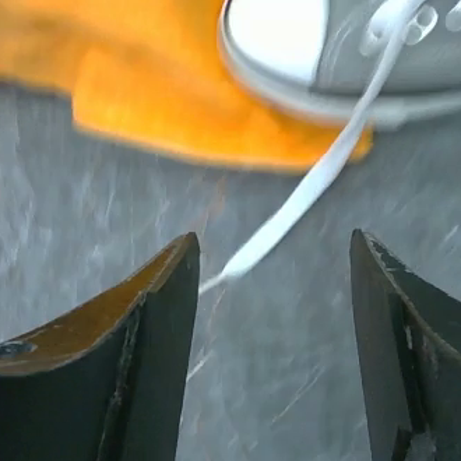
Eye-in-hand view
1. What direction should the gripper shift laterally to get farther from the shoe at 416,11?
left
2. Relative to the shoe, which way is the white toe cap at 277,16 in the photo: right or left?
left
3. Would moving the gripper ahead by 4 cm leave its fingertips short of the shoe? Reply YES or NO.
YES
